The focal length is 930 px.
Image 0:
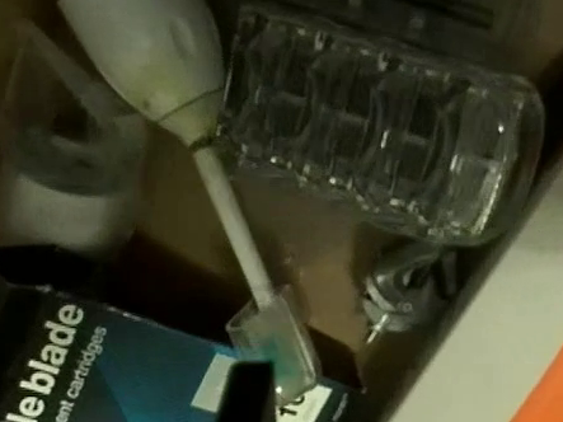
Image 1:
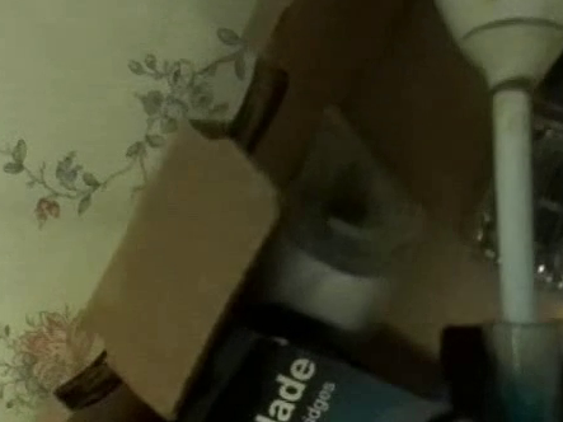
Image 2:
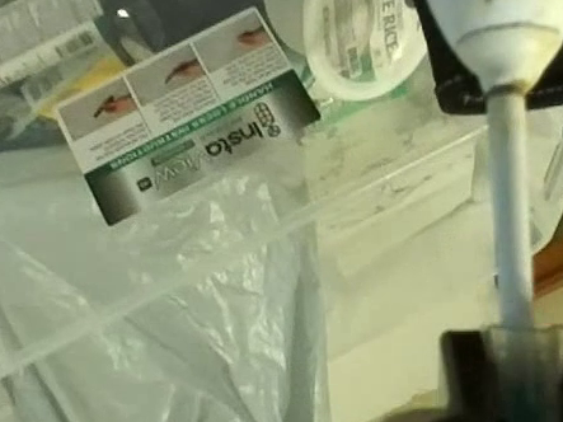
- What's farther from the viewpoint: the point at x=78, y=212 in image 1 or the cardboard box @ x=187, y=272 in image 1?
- The point at x=78, y=212 in image 1.
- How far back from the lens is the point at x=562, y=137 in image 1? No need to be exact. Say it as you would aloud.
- Two hundred fifty-six millimetres.
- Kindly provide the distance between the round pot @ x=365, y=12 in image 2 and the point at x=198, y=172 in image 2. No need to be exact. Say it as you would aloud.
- One hundred ninety-eight millimetres.
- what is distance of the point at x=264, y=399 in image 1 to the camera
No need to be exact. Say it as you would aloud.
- Two hundred fifty millimetres.
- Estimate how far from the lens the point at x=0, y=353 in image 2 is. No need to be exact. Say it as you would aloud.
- Seven hundred sixty-one millimetres.
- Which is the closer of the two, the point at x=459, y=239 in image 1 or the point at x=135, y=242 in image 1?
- The point at x=135, y=242 in image 1.
